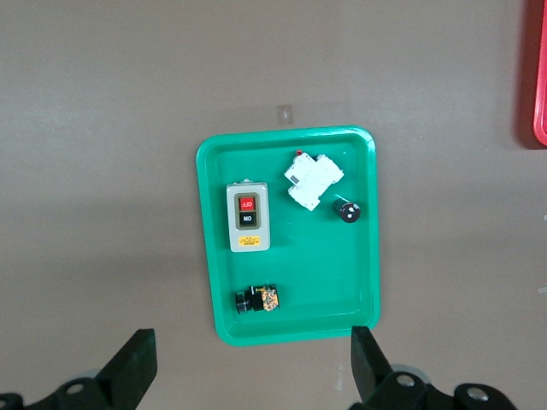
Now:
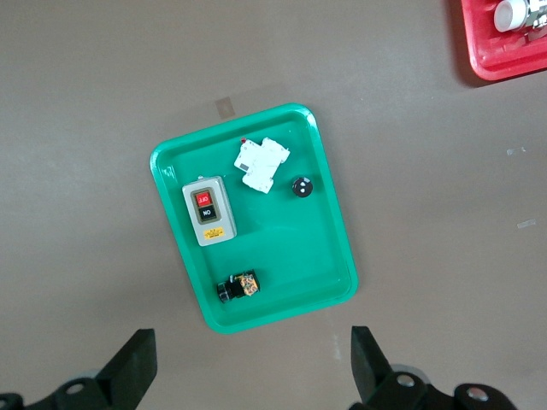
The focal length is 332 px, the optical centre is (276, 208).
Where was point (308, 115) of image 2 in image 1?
[369, 141]
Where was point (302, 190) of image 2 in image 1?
[349, 216]
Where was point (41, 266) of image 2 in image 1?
[49, 237]
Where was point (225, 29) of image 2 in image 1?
[303, 36]
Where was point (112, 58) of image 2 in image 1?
[180, 37]
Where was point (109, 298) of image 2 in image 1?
[116, 285]
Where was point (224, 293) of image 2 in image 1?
[242, 304]
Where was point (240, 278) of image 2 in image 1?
[262, 291]
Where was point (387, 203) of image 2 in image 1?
[422, 244]
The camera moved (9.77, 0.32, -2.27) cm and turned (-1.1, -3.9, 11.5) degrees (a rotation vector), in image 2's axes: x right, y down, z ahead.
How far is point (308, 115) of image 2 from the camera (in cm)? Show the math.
Match in image 1: (369, 141)
Lens distortion: small
Without the rotation = (369, 141) rotated by (1.1, 3.9, -11.5) degrees = (378, 113)
Parallax in x = 378 − 308 = 70 px
Pixels from centre = 378 − 276 = 102 px
Depth = (focal length × move right − pixels from centre × move ahead) ÷ parallax = (332 × 9.77 − 102 × (-2.27)) ÷ 70 = (3243.64 − (-231.54)) ÷ 70 = 3475.18 ÷ 70 = 49.6 cm
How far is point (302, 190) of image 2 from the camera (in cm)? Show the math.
Match in image 1: (349, 216)
Lens distortion: small
Without the rotation = (349, 216) rotated by (1.1, 3.9, -11.5) degrees = (372, 192)
Parallax in x = 372 − 302 = 70 px
Pixels from centre = 372 − 276 = 96 px
Depth = (focal length × move right − pixels from centre × move ahead) ÷ parallax = (332 × 9.77 − 96 × (-2.27)) ÷ 70 = (3243.64 − (-217.92)) ÷ 70 = 3461.56 ÷ 70 = 49.5 cm
